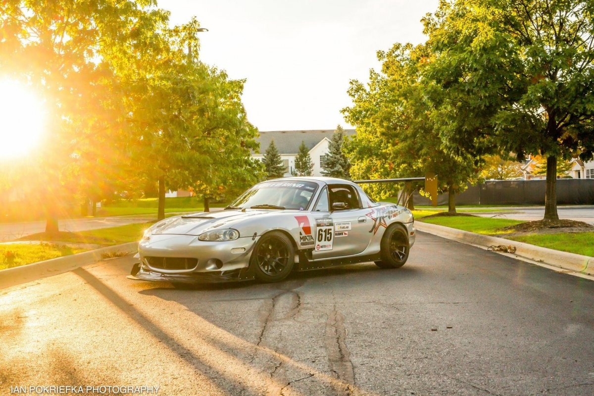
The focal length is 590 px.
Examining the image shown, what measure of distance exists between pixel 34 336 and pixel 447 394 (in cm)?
351

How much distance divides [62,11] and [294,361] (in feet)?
43.1

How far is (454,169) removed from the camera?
86.1ft

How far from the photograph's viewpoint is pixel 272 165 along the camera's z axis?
7475 cm

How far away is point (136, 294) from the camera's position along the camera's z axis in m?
7.20

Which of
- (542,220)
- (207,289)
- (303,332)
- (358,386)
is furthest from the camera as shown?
(542,220)

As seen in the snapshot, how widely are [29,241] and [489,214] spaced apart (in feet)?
78.2

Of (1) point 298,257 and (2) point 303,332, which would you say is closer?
(2) point 303,332

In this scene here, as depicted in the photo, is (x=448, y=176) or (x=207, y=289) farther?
(x=448, y=176)

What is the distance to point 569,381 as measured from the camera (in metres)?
3.78

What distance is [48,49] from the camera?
556 inches

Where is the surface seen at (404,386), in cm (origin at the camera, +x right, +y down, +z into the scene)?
(67, 118, 366)

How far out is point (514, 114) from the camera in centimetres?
1456

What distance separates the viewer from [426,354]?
4418 millimetres

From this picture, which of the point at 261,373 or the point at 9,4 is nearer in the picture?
the point at 261,373

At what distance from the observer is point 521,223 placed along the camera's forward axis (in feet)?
54.2

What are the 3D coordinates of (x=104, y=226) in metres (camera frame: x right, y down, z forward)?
(-7.66, 1.13, 23.31)

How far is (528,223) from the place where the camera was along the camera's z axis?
1623 cm

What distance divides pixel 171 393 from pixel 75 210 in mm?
44547

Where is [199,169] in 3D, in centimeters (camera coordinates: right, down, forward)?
(-306, -91, 1839)

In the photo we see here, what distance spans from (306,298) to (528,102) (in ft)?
32.1

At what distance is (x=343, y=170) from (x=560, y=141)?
56318mm

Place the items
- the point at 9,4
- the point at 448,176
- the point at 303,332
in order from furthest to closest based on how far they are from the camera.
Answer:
the point at 448,176 → the point at 9,4 → the point at 303,332
